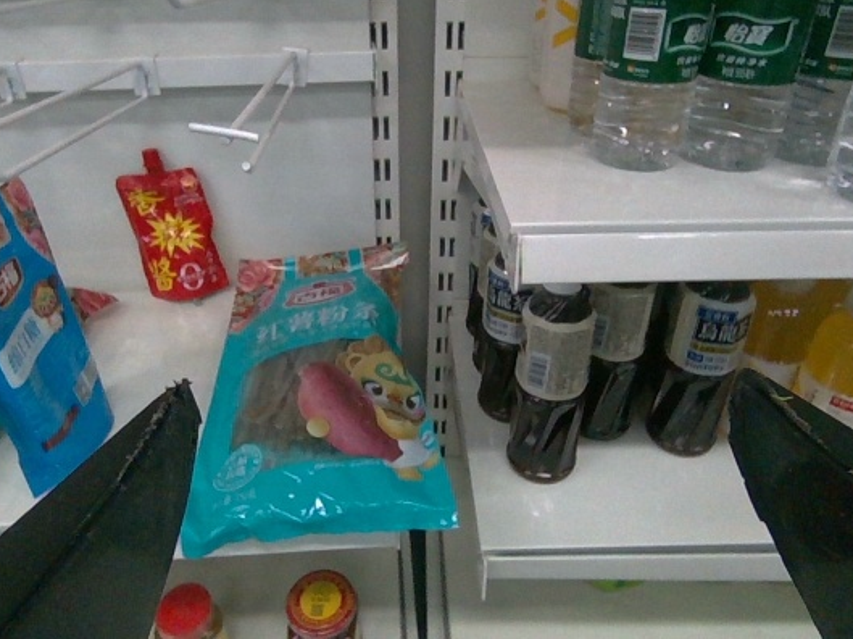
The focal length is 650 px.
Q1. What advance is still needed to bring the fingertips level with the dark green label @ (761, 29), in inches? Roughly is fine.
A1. 14 in more.

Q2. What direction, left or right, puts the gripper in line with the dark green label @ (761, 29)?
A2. Hmm, right.

